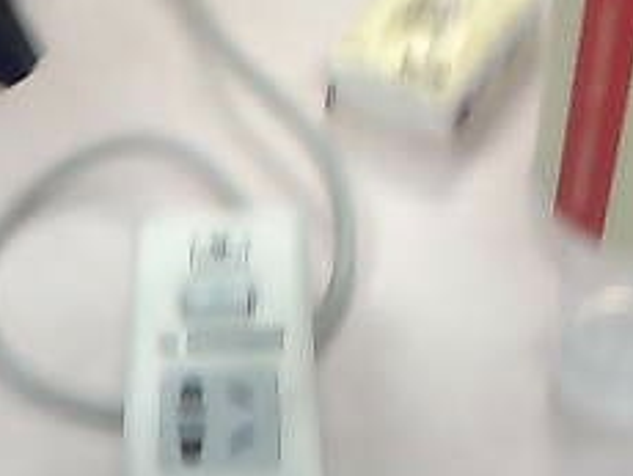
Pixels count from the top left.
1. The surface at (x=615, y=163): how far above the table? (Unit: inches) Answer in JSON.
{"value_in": 5.0}
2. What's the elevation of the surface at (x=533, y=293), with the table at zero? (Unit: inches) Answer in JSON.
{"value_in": 0.0}
